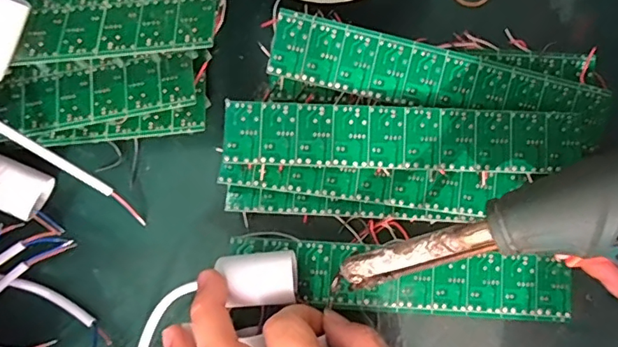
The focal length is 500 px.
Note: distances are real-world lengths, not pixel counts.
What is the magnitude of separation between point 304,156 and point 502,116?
117 millimetres

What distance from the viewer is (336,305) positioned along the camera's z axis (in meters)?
0.297

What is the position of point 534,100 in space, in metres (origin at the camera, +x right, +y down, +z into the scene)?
(0.137, -0.044, 0.287)

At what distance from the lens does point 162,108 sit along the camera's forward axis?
317mm

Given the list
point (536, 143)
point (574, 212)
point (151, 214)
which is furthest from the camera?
point (151, 214)

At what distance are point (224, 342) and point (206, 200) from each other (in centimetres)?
11.4

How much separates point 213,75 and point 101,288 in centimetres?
15.4

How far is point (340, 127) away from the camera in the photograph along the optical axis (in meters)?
0.287

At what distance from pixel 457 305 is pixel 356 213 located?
8.1 centimetres

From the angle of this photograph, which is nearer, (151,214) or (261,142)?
(261,142)

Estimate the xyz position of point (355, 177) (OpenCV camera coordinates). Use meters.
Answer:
(0.029, 0.003, 0.298)

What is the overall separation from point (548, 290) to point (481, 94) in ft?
0.405

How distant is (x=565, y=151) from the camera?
27.2 cm

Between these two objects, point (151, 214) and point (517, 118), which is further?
point (151, 214)

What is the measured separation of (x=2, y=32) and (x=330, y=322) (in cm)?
22.1

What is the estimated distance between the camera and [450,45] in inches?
11.98

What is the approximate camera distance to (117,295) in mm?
328

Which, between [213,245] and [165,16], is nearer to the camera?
[165,16]

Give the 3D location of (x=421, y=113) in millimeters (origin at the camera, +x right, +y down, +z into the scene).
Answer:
(65, -35, 283)

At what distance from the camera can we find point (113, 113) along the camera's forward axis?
12.58 inches

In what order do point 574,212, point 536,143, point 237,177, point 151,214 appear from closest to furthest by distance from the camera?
1. point 574,212
2. point 536,143
3. point 237,177
4. point 151,214

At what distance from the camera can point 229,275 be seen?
0.920 feet

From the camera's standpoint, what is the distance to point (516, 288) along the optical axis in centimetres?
28.4
